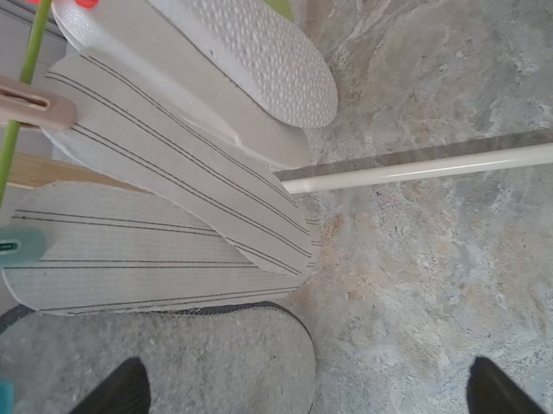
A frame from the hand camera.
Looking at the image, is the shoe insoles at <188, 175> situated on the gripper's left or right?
left

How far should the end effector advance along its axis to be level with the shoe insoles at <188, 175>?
146 mm

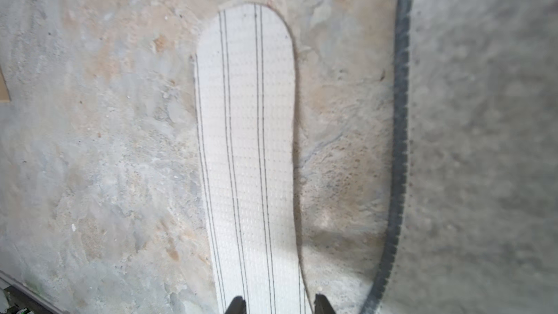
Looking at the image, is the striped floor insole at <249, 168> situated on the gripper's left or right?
left

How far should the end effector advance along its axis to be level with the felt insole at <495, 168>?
6 mm

